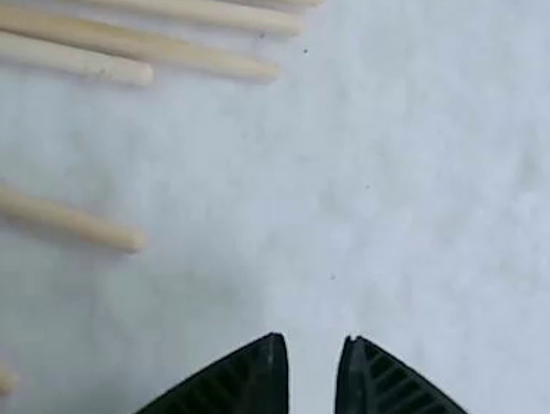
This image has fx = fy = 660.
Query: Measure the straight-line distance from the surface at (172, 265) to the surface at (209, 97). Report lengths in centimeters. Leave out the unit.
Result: 5.5
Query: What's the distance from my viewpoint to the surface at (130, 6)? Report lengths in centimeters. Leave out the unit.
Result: 21.0
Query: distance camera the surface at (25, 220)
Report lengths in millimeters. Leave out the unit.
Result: 196
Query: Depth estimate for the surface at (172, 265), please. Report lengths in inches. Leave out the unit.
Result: 8.0
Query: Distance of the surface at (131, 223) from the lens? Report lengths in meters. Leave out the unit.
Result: 0.202
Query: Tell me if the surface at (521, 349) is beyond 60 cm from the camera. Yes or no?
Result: No
